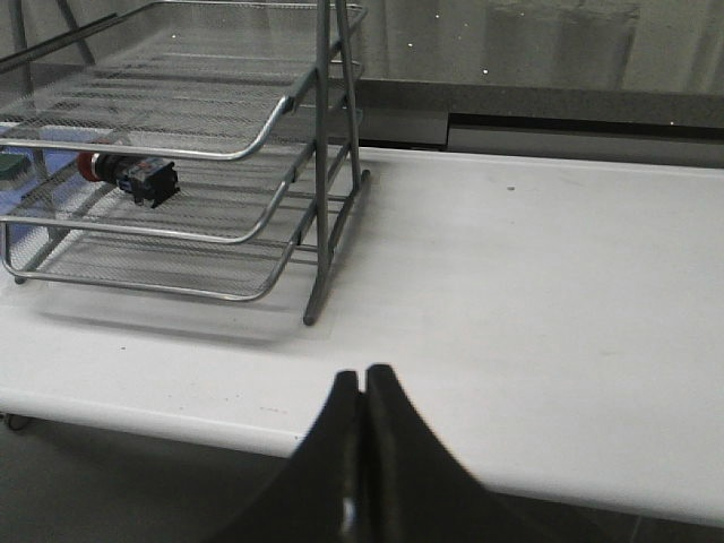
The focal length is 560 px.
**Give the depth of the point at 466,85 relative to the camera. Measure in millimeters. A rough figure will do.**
690 millimetres

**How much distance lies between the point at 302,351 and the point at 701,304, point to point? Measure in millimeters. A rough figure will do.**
351 millimetres

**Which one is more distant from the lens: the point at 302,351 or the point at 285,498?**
The point at 302,351

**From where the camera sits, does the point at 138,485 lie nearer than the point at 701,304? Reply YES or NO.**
NO

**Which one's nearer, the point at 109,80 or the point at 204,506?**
The point at 109,80

